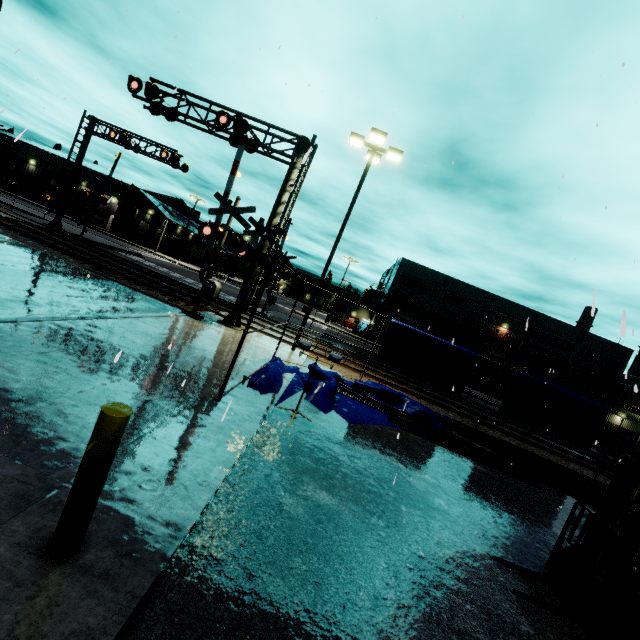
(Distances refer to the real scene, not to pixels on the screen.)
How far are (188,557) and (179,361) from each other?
510 cm

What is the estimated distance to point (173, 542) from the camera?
9.61 feet

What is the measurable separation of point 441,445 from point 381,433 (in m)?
2.40

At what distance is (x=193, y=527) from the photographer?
334cm

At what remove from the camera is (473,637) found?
11.2 ft

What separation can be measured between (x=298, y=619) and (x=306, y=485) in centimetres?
207

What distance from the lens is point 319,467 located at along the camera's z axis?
562 cm

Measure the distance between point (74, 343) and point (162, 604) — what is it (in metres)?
5.35

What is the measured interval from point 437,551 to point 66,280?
13.9 meters

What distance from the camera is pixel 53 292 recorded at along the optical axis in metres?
9.69

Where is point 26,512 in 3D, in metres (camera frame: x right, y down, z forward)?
(-2.44, 1.60, 2.66)

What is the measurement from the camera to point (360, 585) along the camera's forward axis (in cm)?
349

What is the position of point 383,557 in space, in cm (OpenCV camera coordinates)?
(81, 302, 406)

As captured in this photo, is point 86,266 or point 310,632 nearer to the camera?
point 310,632

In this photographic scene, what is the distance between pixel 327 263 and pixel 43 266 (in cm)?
1123

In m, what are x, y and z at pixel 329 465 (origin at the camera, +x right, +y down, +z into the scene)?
(0.17, 2.65, 5.84)

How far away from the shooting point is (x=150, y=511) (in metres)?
3.16

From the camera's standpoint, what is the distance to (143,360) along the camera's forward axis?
6.71 m

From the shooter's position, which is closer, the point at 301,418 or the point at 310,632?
the point at 310,632

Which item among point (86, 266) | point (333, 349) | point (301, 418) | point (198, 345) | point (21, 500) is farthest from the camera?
point (333, 349)

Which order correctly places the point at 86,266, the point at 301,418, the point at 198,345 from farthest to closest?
1. the point at 86,266
2. the point at 198,345
3. the point at 301,418

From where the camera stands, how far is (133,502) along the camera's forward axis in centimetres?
318

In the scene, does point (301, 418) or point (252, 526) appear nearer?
point (252, 526)
